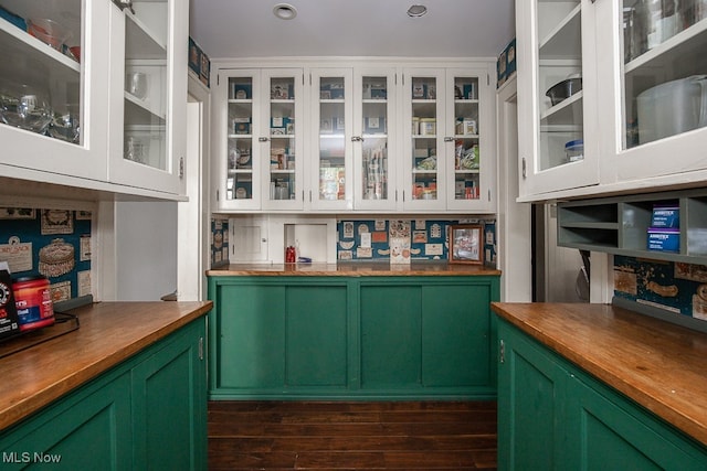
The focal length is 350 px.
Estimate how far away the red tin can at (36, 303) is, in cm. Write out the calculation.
Opposite edges: (30, 277), (38, 328)
Physical size ≈ 15.2 cm
Size in pixels = √((38 - 30)² + (328 - 277)²) = 52 px
Depth = focal length · physical size / size in pixels = 350 · 15.2 / 52 = 102.3 cm
